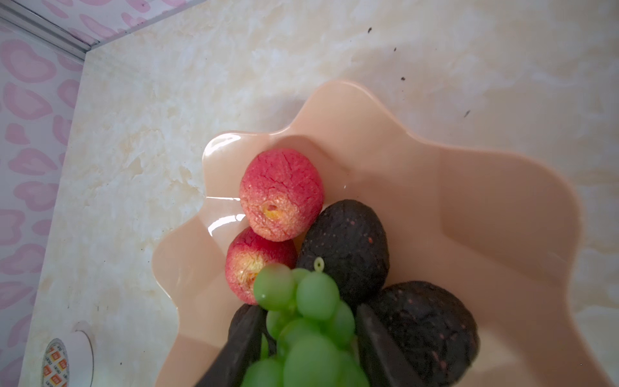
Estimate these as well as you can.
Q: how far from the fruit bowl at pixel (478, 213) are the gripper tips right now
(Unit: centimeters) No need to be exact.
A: I estimate 9 centimeters.
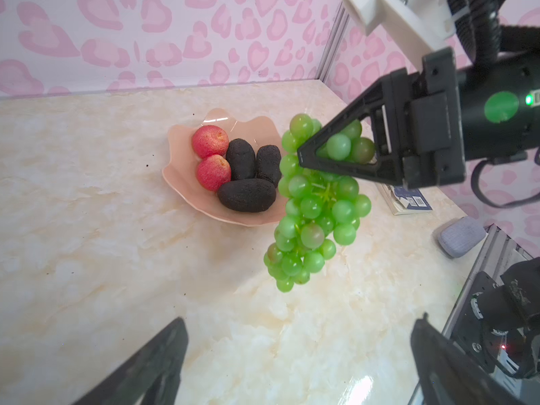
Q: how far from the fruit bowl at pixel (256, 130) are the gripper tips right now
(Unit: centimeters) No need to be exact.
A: I estimate 42 centimeters.
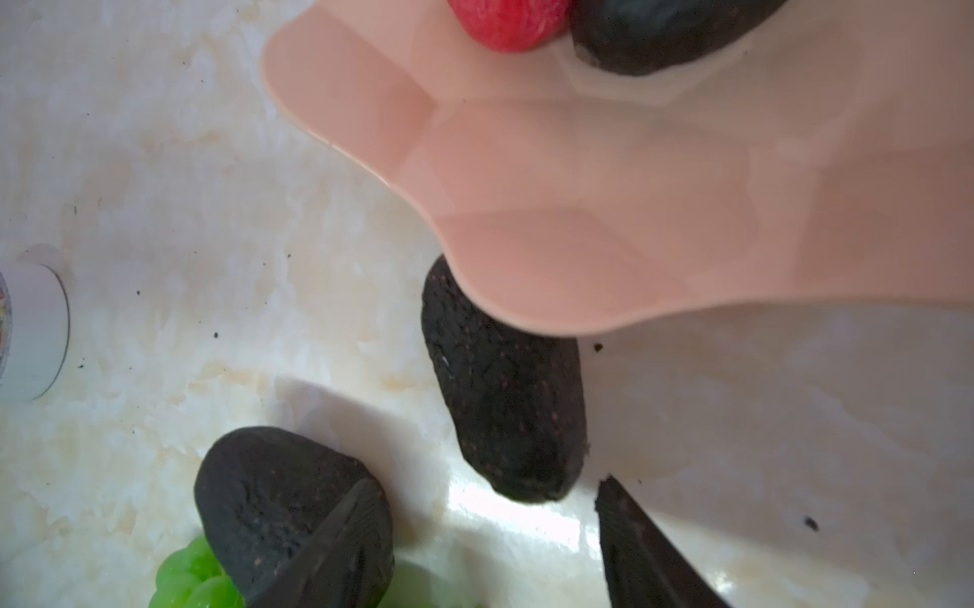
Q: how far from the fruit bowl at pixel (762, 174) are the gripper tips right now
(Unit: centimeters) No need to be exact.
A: I estimate 12 centimeters.
